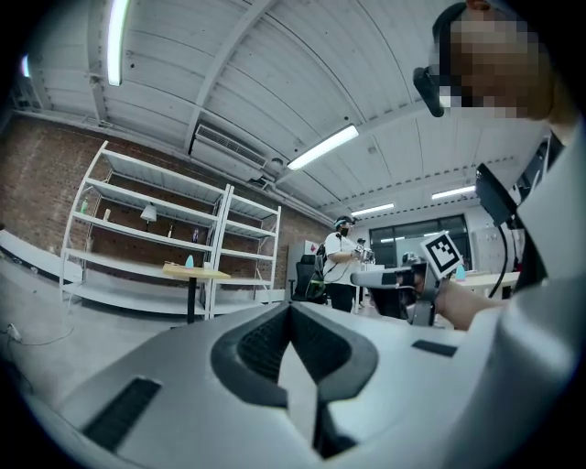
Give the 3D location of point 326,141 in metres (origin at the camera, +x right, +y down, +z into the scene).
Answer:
(0.447, -1.229, 1.609)

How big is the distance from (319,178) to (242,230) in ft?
6.551

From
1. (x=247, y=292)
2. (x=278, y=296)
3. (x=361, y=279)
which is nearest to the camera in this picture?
(x=361, y=279)

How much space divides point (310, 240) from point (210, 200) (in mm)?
2859

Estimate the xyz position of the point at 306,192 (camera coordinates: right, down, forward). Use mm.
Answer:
(363, -1105, 3607)

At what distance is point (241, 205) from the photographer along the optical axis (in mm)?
2291

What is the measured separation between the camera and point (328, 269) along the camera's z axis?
148.4cm

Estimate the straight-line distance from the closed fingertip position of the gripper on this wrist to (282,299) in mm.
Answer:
3254

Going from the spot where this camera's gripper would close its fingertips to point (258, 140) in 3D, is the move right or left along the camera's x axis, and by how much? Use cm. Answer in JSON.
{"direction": "left", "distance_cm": 57.3}

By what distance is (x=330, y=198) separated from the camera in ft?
12.205

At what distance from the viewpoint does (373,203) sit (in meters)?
3.723

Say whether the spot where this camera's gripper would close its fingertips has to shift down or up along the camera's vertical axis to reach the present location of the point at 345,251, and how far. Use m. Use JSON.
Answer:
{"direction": "down", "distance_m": 0.126}

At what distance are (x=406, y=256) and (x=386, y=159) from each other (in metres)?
2.817

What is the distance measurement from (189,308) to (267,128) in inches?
101.41

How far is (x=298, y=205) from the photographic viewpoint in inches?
140.61

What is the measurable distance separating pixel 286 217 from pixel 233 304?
2322 mm

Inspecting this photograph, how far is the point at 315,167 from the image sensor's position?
2611mm

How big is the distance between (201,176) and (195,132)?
79.5cm

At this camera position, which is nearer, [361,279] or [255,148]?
[361,279]

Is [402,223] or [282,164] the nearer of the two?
[282,164]

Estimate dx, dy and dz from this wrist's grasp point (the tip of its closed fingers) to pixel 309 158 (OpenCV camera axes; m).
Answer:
(0.239, -1.191, 1.826)

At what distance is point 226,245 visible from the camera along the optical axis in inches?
93.79

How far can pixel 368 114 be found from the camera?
4.555 feet

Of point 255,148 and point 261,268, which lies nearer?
point 255,148

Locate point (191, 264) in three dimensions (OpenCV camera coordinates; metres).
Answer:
(-1.012, 0.305, 1.194)

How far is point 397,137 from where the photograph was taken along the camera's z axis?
63.52 inches

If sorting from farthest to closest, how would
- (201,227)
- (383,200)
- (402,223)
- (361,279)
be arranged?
(402,223) > (383,200) > (201,227) > (361,279)
